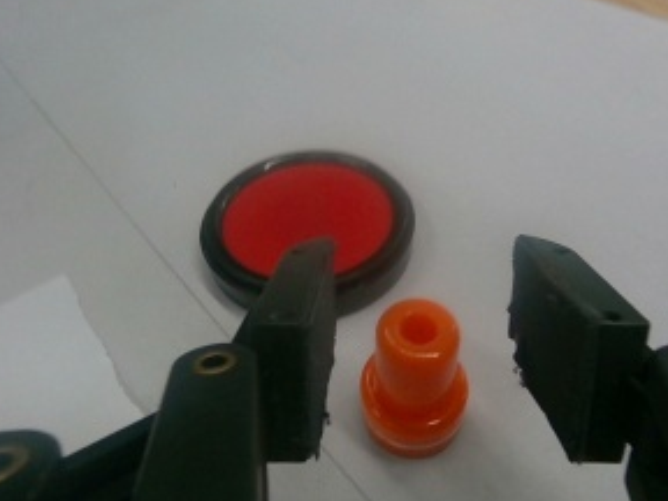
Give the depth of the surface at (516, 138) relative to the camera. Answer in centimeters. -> Roughly 20.8 centimeters.
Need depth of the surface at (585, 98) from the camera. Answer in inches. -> I'd say 8.9 inches.
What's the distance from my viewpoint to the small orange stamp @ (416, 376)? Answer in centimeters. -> Around 10.4 centimeters.
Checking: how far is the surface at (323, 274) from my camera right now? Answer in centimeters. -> Estimated at 9.0 centimeters.
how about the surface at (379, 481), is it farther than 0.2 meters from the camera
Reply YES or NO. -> NO
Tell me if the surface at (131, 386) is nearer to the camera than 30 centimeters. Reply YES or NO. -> YES
